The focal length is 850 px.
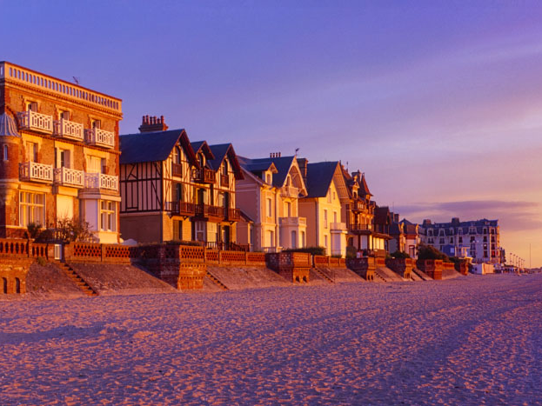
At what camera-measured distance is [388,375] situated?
31.1 feet

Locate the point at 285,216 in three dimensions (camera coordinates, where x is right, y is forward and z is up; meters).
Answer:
(1.07, 60.02, -0.92)

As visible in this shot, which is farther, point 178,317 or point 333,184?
point 333,184

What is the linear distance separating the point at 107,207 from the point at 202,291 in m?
10.8

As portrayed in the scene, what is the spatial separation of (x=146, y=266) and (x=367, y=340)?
18845mm

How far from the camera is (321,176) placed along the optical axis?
66.8m

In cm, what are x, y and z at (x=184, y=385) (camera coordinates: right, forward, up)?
(-86, 868, -184)

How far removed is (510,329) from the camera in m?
15.3

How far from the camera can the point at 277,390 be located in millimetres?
8401

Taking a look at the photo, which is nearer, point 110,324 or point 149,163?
point 110,324

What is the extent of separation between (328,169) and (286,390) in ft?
194

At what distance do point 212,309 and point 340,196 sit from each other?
53.4 metres

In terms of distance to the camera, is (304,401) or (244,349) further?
(244,349)

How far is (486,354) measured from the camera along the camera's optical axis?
11477 millimetres

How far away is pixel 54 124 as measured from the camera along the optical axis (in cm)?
3579

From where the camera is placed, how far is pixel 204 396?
804 centimetres

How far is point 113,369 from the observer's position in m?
9.74

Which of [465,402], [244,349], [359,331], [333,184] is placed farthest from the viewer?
[333,184]

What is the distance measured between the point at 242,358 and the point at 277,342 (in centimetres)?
200

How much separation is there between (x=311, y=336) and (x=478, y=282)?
159 feet

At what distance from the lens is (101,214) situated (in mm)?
38729

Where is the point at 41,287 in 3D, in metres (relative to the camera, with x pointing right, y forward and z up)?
(-6.25, 23.81, -2.31)

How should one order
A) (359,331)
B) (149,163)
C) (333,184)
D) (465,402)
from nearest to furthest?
(465,402), (359,331), (149,163), (333,184)
